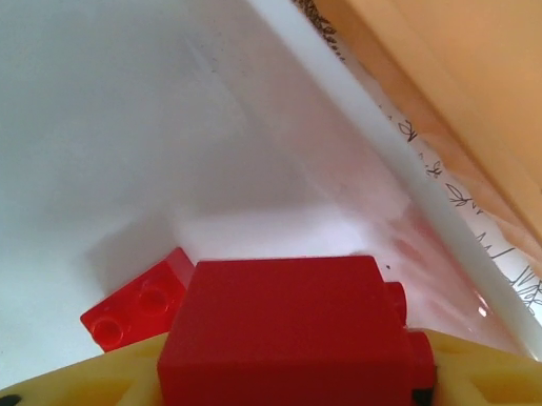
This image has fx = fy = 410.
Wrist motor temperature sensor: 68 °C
Which is nearer to us in this shot, the red lego at <289, 335> or the spot at pixel <141, 132>? red lego at <289, 335>
Distance of the spot at pixel <273, 219> from the lens (inches)? 5.4
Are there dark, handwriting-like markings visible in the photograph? Yes, dark handwriting-like markings are visible on the right side.
How far apart are the spot at pixel <267, 279> and the red lego at <289, 335> in real space, point to point (inches)? 0.6
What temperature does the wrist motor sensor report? 68 °C
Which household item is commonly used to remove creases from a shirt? A clothes iron
For this photo, is the spot at pixel <282, 373> or the spot at pixel <126, 307> closer to the camera? spot at pixel <282, 373>
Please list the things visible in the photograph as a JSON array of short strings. ["large red block", "small red brick with studs", "yellow gripper fingers", "white tray or box", "orange object", "white surface with dark handwriting-like markings"]
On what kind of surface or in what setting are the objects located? Inside a white tray or box
